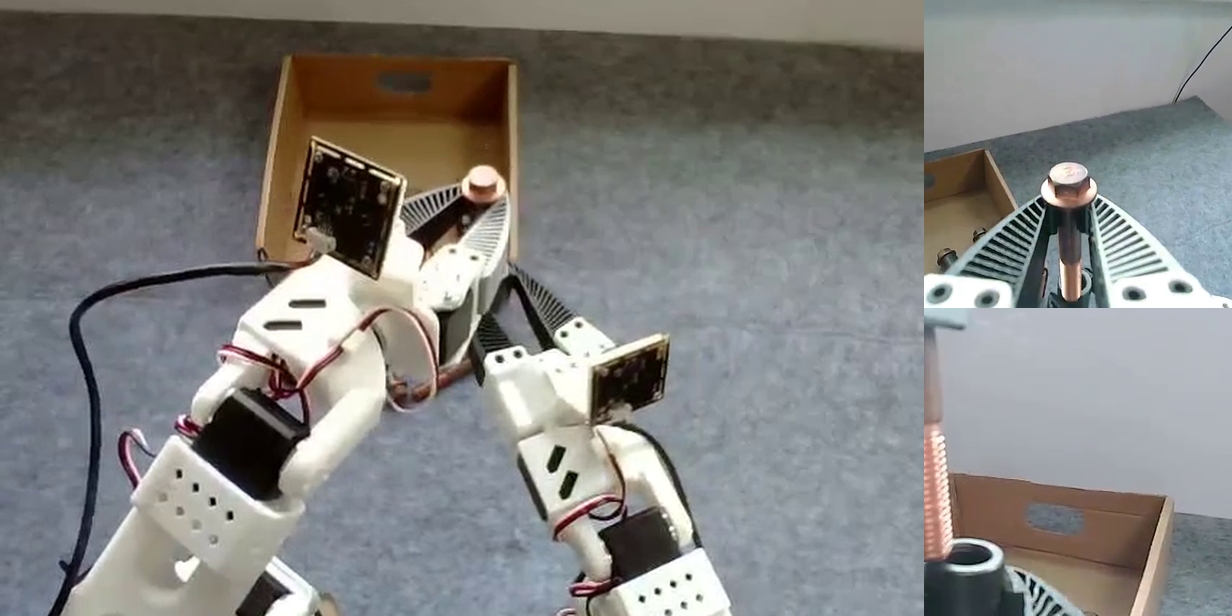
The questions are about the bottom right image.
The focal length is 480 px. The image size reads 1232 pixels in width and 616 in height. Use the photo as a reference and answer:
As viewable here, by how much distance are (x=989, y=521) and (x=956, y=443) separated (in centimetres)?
13.1

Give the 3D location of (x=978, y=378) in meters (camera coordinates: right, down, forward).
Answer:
(-0.098, -0.083, 0.473)

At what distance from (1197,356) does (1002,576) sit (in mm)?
337

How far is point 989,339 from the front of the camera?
451mm

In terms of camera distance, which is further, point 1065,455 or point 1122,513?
point 1065,455

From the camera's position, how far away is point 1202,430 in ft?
1.428

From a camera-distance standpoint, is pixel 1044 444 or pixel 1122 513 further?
pixel 1044 444

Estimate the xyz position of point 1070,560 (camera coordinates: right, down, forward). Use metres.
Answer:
(-0.006, 0.081, 0.398)

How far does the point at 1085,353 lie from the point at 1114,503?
0.140 meters

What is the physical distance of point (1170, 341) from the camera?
0.412 m

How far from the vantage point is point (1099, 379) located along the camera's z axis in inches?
17.35

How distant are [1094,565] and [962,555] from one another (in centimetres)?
28.3

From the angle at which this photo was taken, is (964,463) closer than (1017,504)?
No

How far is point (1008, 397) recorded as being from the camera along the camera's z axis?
0.473m

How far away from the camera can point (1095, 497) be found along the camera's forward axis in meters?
0.382

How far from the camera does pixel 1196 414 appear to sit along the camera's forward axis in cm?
43.1

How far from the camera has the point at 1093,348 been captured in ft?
1.411

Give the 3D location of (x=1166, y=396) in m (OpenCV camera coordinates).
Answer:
(0.074, -0.056, 0.432)

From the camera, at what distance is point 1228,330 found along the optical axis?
39.8 centimetres

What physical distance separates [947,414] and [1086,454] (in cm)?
15.2

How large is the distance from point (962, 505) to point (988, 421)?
0.347 feet
